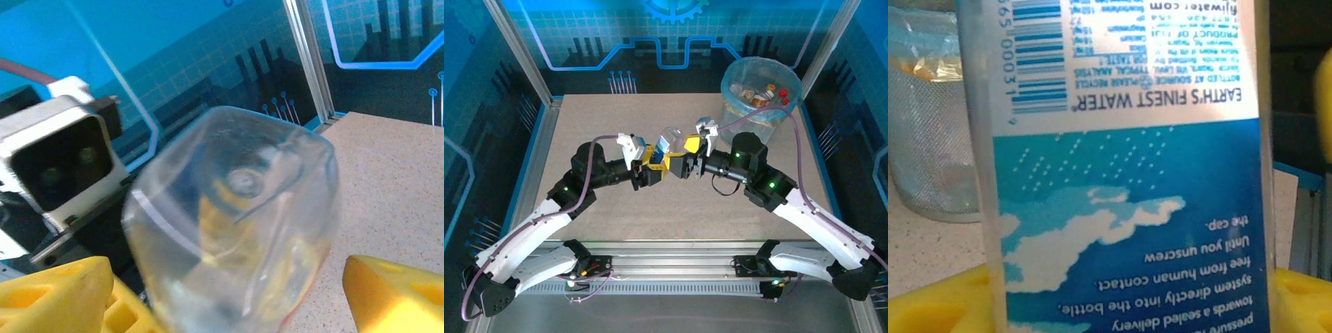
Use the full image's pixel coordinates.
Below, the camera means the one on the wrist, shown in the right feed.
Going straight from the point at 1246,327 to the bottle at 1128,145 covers 0.033 m.
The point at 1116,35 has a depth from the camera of 0.055 m.
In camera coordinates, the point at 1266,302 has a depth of 0.065 m.
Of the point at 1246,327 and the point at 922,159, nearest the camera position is the point at 1246,327.
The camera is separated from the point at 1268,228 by 0.064 m.
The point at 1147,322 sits 0.059 m from the camera.
